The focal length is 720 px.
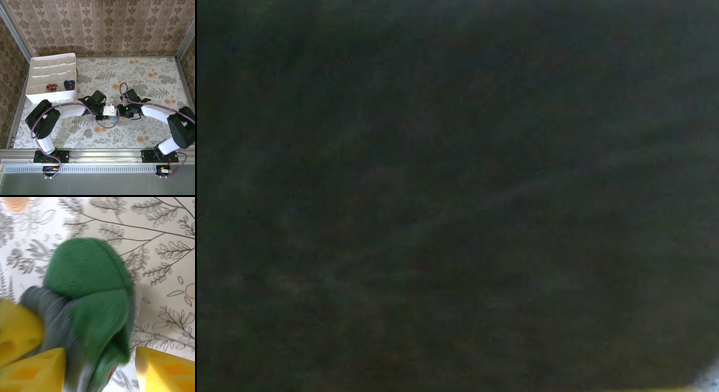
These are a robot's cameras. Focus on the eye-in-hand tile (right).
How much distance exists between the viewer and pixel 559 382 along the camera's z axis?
0.152 ft

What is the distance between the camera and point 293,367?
4.5 centimetres

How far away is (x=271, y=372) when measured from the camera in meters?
0.046

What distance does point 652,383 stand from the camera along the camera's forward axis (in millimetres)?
47

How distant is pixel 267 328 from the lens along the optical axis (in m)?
0.043

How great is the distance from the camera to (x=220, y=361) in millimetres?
45
